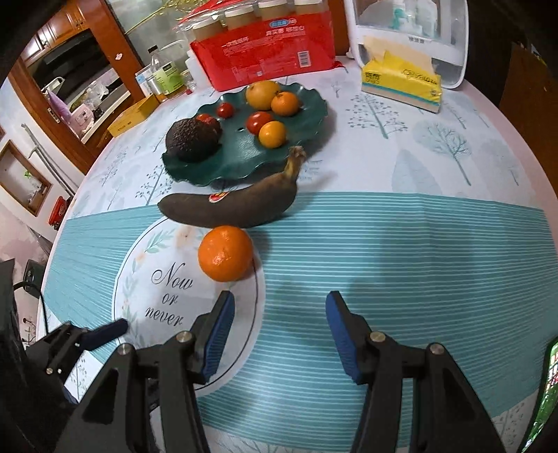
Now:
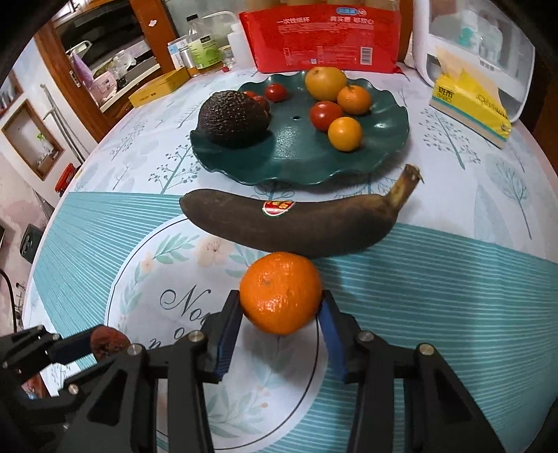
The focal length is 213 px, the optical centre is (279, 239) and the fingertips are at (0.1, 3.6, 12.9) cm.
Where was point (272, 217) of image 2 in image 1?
[214, 204]
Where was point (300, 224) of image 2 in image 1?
[230, 205]
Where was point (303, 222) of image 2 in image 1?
[232, 203]
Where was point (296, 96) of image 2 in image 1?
[242, 110]
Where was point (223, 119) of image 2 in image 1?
[182, 142]
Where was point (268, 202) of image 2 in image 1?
[212, 194]
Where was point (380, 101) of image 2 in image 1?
[307, 100]
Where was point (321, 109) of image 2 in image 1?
[254, 119]
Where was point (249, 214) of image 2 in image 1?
[201, 205]
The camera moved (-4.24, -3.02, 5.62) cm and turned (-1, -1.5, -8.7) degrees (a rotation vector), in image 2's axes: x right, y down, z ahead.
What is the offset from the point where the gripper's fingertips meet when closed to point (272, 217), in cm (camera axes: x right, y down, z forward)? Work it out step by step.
In image 1: (214, 204)
Lens distortion: too large to triangulate
Depth ≈ 12.5 cm
Right of the camera = (x − centre x) × depth ÷ focal length = (272 − 279) × 12.5 ÷ 213 = -0.4 cm
Down from the camera = (y − centre y) × depth ÷ focal length = (217 − 239) × 12.5 ÷ 213 = -1.3 cm
From the fingertips = (right, down, depth) − fingertips = (-0.4, -1.3, 12.5) − (0.1, 3.6, 12.9) = (-0.5, -4.9, -0.4) cm
Is that point where the fingertips would close? no
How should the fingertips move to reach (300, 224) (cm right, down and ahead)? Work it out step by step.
In image 1: (230, 205)
Lens distortion: small
Corrected for the turn = (230, 205) rotated by (1, 1.5, 8.7) degrees = (242, 195)
Parallax in x = 242 − 300 = -58 px
Pixels from centre = 242 − 279 = -37 px
Depth = (focal length × move right − pixels from centre × move ahead) ÷ parallax = (213 × (-4.24) − (-37) × 5.62) ÷ (-58) = (-903.12 − (-207.94)) ÷ (-58) = -695.18 ÷ (-58) = 12.0 cm
Right of the camera = (x − centre x) × depth ÷ focal length = (300 − 279) × 12.0 ÷ 213 = 1.2 cm
Down from the camera = (y − centre y) × depth ÷ focal length = (224 − 239) × 12.0 ÷ 213 = -0.8 cm
From the fingertips = (right, down, depth) − fingertips = (1.2, -0.8, 12.0) − (0.1, 3.6, 12.9) = (1.1, -4.4, -0.9) cm
Is that point where the fingertips would close? no
